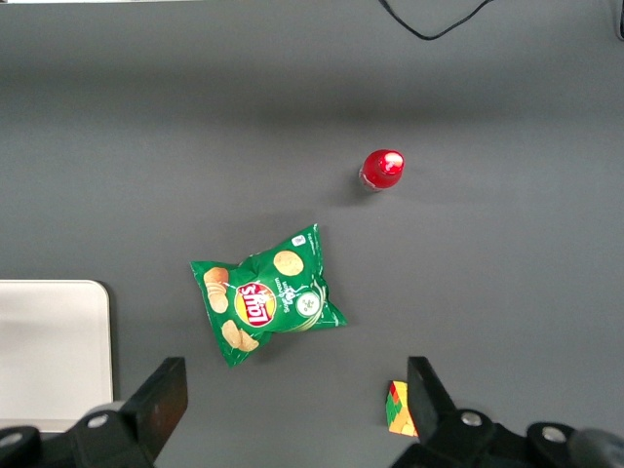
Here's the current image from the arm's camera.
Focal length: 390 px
### Looking at this photo, what's the depth of pixel column 538, row 111? No need to be exact.
Close to 578 mm.

### What's the distance to pixel column 63, row 230 from the camera position? No need to be exact.
Looks like 599 mm.

### does the camera sit more than 300 mm from pixel column 427, row 240
Yes or no?
Yes

### What's the range from the camera to pixel column 507, row 171? No need to be exact.
583 mm.

